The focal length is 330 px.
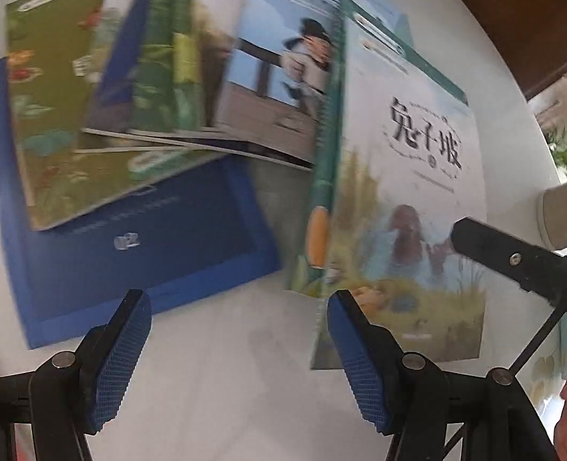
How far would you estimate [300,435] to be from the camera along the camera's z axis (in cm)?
18.3

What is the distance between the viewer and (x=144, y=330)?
10.3 cm

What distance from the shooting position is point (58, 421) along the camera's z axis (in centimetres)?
4.9

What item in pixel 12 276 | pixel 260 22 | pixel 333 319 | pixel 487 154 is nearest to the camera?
pixel 333 319

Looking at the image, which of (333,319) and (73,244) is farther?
(73,244)

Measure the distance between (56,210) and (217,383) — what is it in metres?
0.14

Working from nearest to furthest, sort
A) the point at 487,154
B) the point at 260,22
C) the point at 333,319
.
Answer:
the point at 333,319, the point at 260,22, the point at 487,154

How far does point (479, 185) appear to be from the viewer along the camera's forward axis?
0.25m

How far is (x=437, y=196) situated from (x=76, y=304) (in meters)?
0.25

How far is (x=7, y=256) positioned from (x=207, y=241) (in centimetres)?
12.9

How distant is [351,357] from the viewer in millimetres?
94

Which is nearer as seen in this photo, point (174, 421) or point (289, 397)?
point (174, 421)

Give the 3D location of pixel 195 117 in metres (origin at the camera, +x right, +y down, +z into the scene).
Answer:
(-0.045, -0.059, 0.160)

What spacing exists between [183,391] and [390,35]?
0.31 m

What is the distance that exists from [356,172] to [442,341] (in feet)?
0.43

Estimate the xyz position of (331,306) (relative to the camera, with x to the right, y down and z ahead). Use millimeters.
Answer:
(17, 27, 114)

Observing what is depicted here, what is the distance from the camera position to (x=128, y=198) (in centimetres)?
17.5

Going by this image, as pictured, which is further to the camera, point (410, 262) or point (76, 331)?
point (410, 262)

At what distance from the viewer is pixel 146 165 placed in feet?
0.56

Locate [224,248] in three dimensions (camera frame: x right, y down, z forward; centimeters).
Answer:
(-3.4, 1.1, 18.7)

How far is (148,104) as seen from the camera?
16.0cm

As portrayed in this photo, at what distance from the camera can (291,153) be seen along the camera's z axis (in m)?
0.18

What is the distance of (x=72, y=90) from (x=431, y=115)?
0.26 meters
